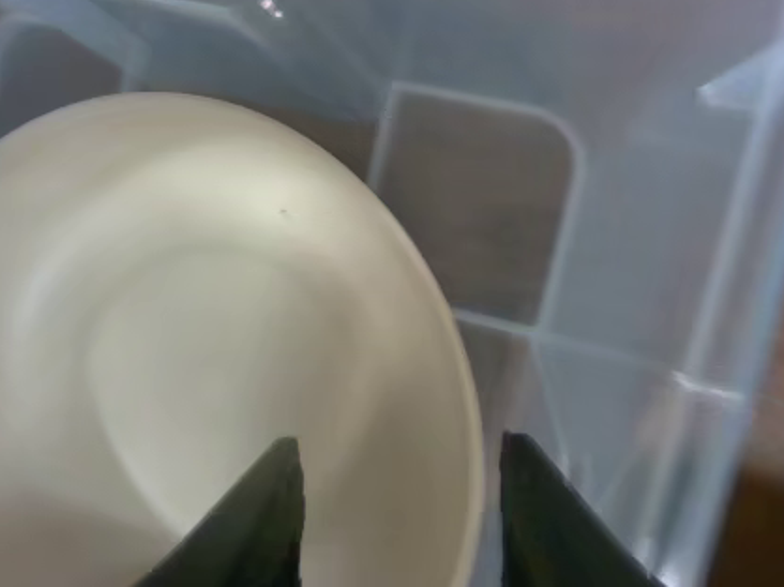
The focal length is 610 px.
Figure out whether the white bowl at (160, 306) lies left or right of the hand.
left
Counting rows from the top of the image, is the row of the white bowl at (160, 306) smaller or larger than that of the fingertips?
smaller
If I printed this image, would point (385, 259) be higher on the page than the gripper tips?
yes
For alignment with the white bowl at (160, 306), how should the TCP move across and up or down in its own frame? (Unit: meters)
left 0.084, down 0.042
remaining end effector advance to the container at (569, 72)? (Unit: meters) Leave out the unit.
0.141
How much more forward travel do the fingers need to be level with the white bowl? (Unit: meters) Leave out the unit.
0.122
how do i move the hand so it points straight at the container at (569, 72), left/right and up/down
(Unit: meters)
right 0.061, up 0.040
